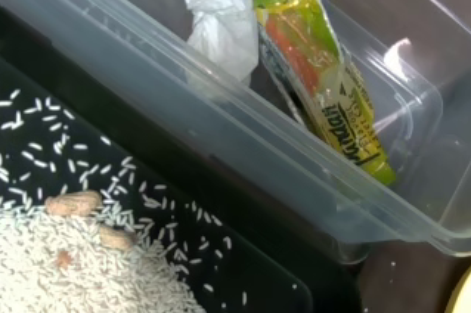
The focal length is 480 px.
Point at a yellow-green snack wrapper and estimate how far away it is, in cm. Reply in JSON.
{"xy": [316, 76], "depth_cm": 27.7}
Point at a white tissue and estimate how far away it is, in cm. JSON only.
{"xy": [223, 39], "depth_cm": 25.1}
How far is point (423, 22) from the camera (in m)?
0.270
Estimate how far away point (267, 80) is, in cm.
28.0
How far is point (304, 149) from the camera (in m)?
0.187
